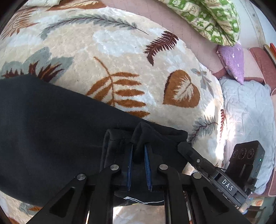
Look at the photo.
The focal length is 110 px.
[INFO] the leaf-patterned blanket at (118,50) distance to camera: 7.0 inches
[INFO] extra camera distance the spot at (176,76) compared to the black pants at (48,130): 6.6 inches
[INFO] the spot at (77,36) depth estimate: 5.5 inches
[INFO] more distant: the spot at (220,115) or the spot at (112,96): the spot at (220,115)
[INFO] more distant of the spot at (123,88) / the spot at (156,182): the spot at (123,88)
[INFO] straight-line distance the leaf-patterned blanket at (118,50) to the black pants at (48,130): 6.8 inches
